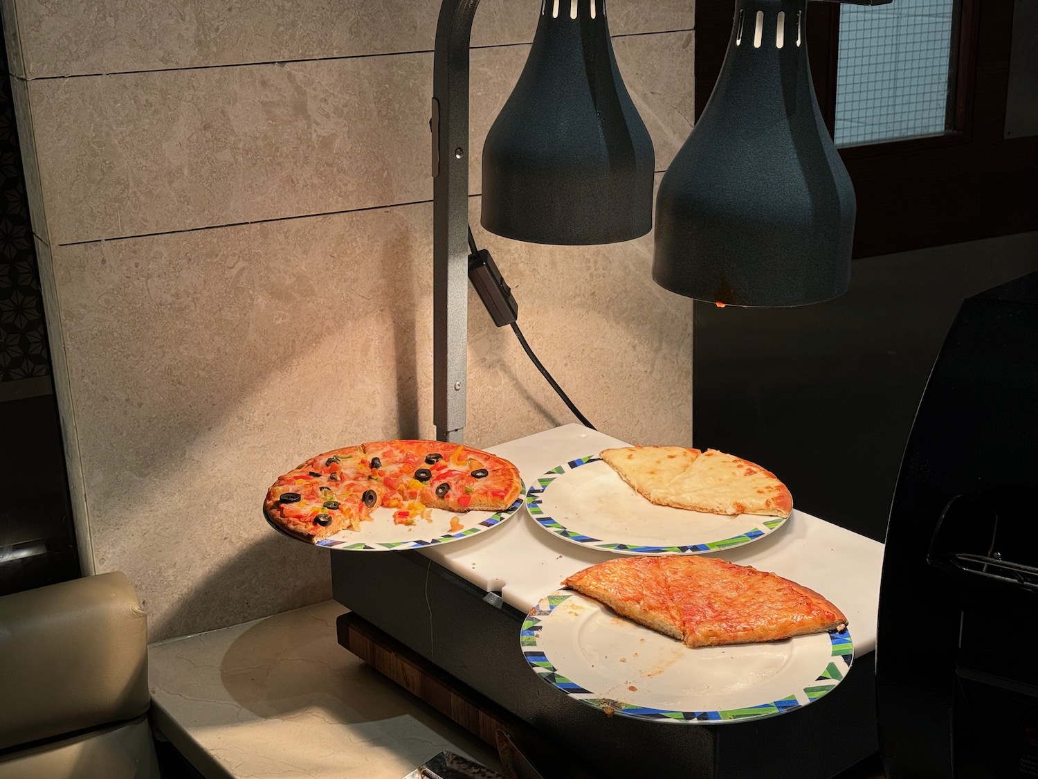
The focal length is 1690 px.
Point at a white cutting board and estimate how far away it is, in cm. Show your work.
Location: (558, 558)
Opposite edges: (421, 552), (879, 573)
Span in the image = √((879 − 421)² + (573 − 552)²) = 458 px
True span ≈ 46.1 cm
Distance = focal length × true span ÷ span in the image = 1690 × 46.1 ÷ 458 = 170.1 cm
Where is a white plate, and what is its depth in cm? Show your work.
Location: (676, 668)
Opposite edges: (523, 649), (838, 683)
Span in the image = √((838 − 523)² + (683 − 649)²) = 317 px
True span ≈ 27.7 cm
Distance = focal length × true span ÷ span in the image = 1690 × 27.7 ÷ 317 = 147.7 cm
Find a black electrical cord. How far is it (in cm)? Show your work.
Location: (535, 357)
Opposite edges: (468, 228), (591, 428)
Span in the image = √((591 − 468)² + (428 − 228)²) = 235 px
True span ≈ 29.3 cm
Distance = focal length × true span ÷ span in the image = 1690 × 29.3 ÷ 235 = 210.7 cm
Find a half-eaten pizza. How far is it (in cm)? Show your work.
Location: (708, 600)
Opposite edges: (562, 581), (845, 619)
Span in the image = √((845 − 562)² + (619 − 581)²) = 286 px
True span ≈ 26.2 cm
Distance = focal length × true span ÷ span in the image = 1690 × 26.2 ÷ 286 = 154.8 cm
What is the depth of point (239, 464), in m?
1.956
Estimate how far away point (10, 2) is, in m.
1.718
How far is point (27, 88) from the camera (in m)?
1.738
